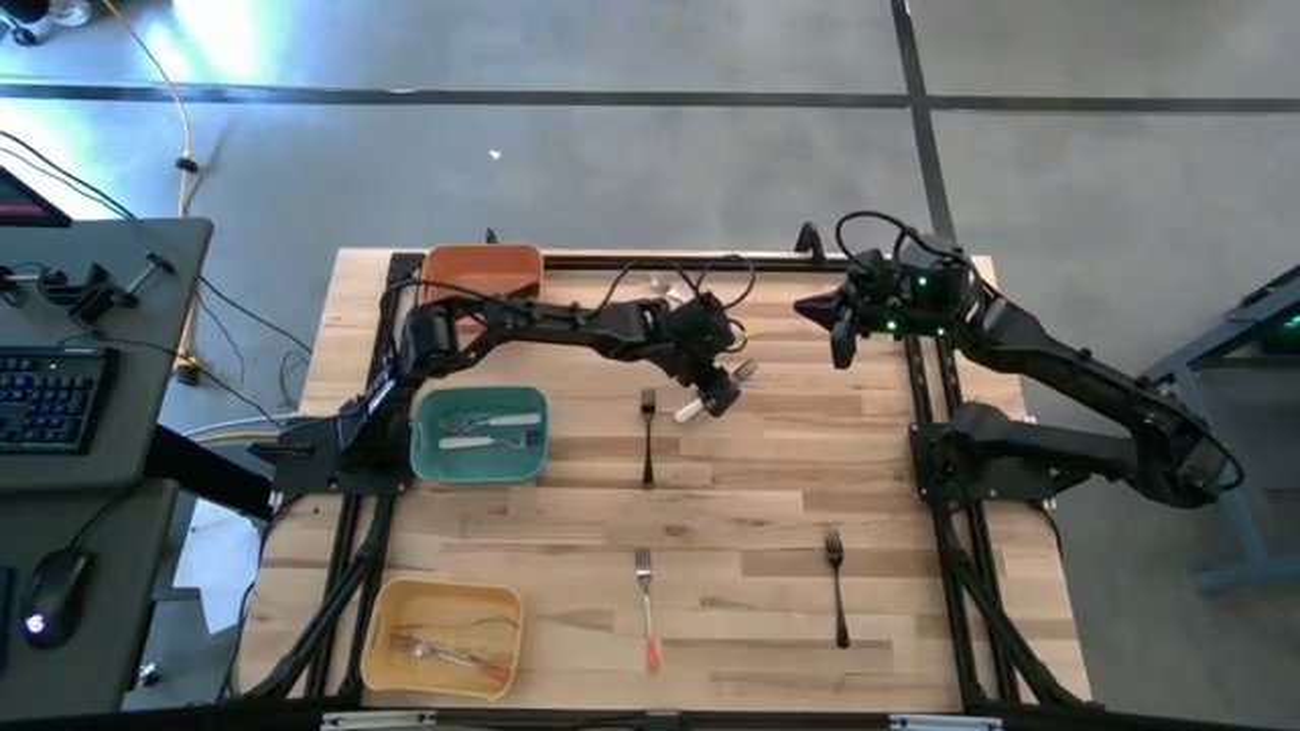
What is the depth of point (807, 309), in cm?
88.2
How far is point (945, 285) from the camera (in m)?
0.74
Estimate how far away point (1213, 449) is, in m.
0.69
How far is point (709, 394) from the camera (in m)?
0.95
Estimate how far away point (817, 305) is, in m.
0.87
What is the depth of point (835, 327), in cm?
79.5
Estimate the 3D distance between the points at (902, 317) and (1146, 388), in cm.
25.8
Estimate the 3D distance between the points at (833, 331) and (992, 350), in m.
0.18
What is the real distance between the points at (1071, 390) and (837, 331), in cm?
25.9
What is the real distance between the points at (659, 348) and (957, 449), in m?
0.45
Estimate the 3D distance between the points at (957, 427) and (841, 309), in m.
0.25
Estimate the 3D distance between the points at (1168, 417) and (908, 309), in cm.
28.3
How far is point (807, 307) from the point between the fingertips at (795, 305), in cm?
2.5
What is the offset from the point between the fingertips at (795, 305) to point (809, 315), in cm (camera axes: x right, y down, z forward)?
1.6, 1.5, -1.4
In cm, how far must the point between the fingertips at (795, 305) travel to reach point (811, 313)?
3.0
